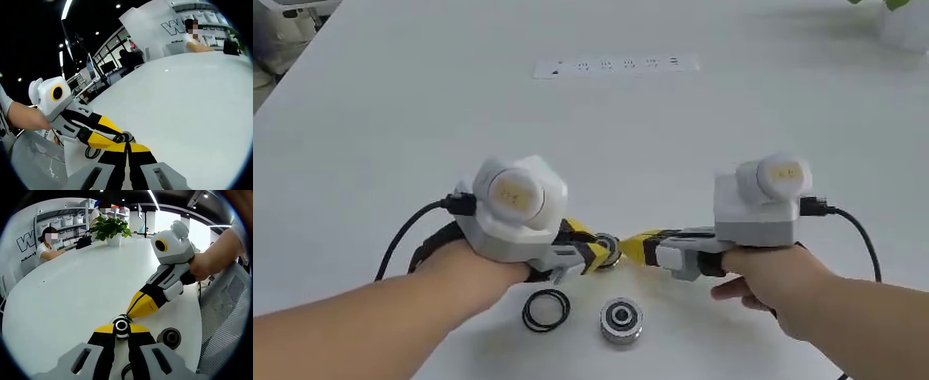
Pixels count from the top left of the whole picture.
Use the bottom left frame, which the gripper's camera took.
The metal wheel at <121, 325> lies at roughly 4.8 inches from the camera.
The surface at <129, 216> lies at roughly 133.2 inches from the camera.
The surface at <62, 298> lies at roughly 7.4 inches from the camera.
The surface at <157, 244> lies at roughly 5.2 inches from the camera.
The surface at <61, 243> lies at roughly 57.6 inches from the camera.
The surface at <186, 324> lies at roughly 5.1 inches from the camera.
